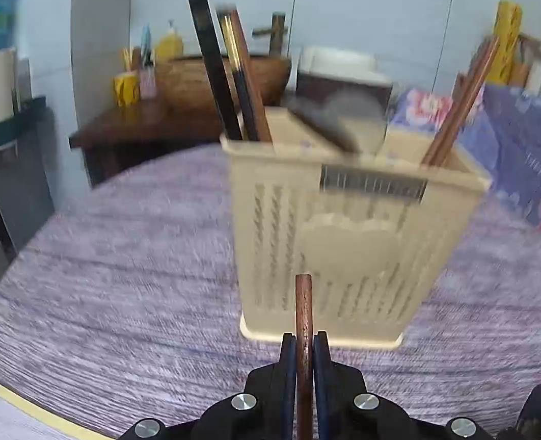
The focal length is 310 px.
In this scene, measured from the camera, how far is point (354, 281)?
0.185m

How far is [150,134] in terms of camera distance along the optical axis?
2.325 feet

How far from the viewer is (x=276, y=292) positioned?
199 mm

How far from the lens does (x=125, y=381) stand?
0.632ft

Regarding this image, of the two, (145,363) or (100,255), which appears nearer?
(145,363)

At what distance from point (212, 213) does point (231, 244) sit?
6.3 centimetres

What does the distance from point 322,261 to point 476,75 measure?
173 mm

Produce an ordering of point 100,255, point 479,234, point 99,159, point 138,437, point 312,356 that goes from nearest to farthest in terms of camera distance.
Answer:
point 138,437 → point 312,356 → point 100,255 → point 479,234 → point 99,159

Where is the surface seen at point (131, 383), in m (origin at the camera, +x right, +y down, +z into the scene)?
(-0.107, 0.115, 0.192)

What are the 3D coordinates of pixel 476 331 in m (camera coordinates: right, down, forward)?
(0.193, 0.100, 0.234)

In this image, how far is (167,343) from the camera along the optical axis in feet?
0.737

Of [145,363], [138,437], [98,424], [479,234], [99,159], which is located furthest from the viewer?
[99,159]

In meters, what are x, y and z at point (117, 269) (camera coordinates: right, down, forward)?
(-0.157, 0.046, 0.290)

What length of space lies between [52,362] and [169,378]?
0.366 feet

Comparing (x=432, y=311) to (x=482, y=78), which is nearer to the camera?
(x=482, y=78)

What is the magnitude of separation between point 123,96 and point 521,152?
1.259 metres

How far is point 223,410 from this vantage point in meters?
0.071

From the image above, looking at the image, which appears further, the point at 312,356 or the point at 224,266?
the point at 224,266

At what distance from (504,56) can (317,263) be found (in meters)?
1.172

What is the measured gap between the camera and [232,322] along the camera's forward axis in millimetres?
245

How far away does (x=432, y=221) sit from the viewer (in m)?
0.153

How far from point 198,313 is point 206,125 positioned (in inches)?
21.74

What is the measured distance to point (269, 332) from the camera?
0.229 meters
